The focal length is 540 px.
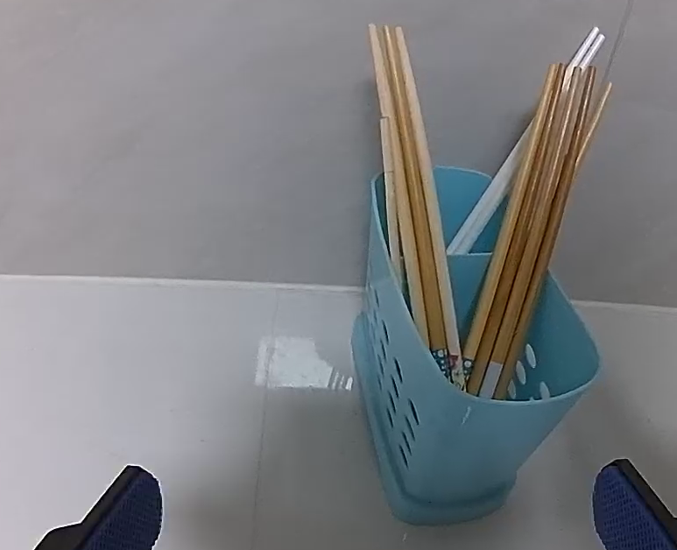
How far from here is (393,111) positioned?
9.55 inches

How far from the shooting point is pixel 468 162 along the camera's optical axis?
12.91 inches

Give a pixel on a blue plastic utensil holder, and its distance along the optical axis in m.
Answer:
(468, 417), 0.199 m

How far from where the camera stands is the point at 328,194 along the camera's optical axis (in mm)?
348

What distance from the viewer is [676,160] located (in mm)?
317

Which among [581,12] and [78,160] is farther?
[78,160]

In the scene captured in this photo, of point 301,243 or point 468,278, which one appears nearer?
point 468,278

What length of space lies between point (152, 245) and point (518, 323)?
25.7 centimetres

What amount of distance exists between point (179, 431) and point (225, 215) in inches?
5.68

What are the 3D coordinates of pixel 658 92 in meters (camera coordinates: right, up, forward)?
(0.197, 0.120, 0.284)

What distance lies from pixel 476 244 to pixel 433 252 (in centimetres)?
6.3

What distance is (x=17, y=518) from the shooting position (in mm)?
259

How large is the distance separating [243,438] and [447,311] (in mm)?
150

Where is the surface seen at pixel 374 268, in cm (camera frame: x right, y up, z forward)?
(1.8, 0.3, 27.6)

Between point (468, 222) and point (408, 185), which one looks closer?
point (408, 185)

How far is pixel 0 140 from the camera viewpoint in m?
0.307

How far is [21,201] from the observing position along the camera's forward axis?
34.3 cm

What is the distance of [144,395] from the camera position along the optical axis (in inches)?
12.94
